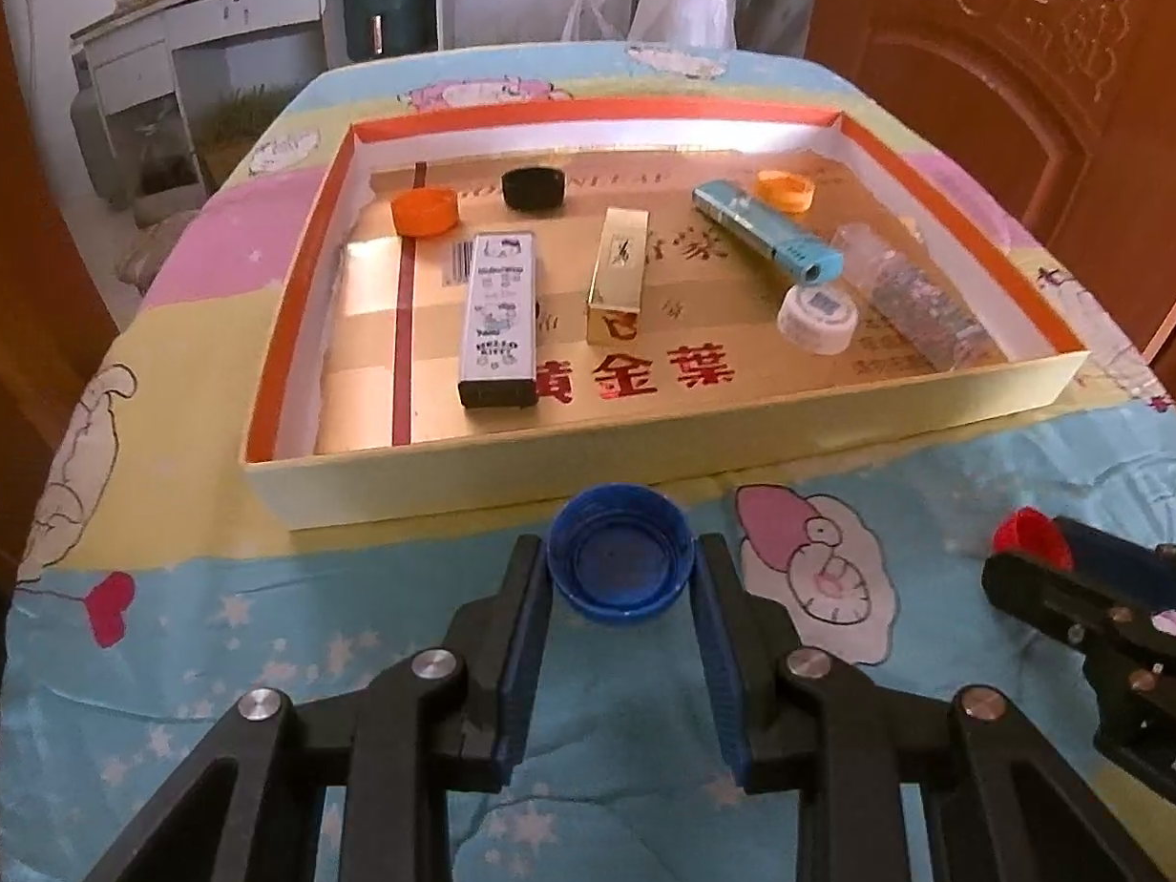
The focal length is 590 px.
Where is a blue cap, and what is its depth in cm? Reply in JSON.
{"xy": [620, 545], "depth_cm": 12.3}
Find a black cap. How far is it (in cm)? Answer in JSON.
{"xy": [535, 188], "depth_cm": 25.5}
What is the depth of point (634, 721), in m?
0.13
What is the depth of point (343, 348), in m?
0.20
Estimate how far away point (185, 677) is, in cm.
11.3
